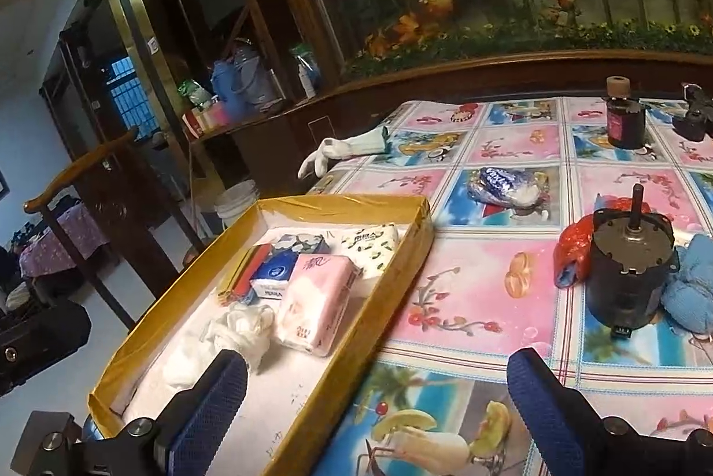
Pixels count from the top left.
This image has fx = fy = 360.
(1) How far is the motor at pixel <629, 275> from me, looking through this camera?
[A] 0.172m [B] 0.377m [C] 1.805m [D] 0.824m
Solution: A
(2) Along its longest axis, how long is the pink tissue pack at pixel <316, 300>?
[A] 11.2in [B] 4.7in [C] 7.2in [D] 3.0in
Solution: D
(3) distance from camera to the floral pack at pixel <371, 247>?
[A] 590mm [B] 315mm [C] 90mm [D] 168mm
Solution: B
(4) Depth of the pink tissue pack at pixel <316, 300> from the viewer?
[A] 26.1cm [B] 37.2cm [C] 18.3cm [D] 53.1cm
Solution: A
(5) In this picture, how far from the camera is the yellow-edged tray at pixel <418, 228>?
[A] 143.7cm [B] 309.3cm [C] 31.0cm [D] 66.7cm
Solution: C
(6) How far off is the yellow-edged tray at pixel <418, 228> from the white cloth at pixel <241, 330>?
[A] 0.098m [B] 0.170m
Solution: B
